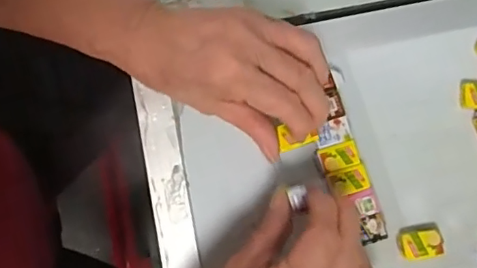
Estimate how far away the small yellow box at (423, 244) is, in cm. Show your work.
Edges: (397, 242), (443, 242)
True size ~ 3.0 cm
Size in the image = 443 - 397 = 46 px
Focal length ~ 530 px
Distance = focal length * true size / size in the image = 530 * 3.0 / 46 = 34.6 cm
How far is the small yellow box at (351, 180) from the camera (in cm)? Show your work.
Edges: (329, 186), (368, 174)
True size ~ 2.7 cm
Size in the image = sqrt((368 - 329)**2 + (186 - 174)**2) = 41 px
Distance = focal length * true size / size in the image = 530 * 2.7 / 41 = 34.9 cm
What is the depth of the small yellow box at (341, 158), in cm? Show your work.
Edges: (319, 162), (358, 150)
True size ~ 2.7 cm
Size in the image = sqrt((358 - 319)**2 + (162 - 150)**2) = 41 px
Distance = focal length * true size / size in the image = 530 * 2.7 / 41 = 34.9 cm
